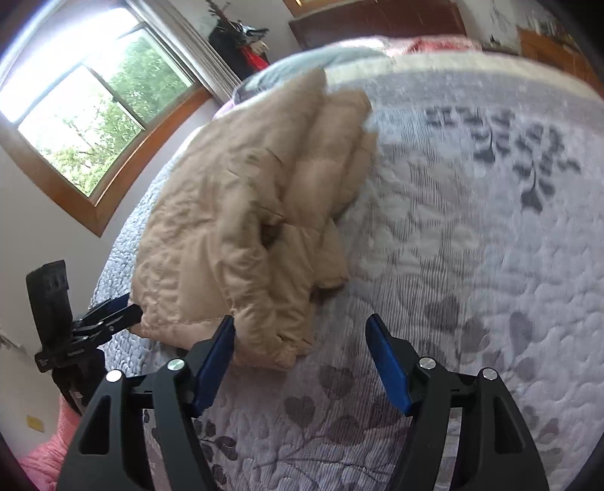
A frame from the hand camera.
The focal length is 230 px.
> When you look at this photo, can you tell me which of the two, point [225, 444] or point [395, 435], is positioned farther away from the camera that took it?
Point [225, 444] is further away.
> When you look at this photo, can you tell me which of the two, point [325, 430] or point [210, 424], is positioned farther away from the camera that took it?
Point [210, 424] is further away.
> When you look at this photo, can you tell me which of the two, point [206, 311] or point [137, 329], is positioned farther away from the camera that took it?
Point [137, 329] is further away.
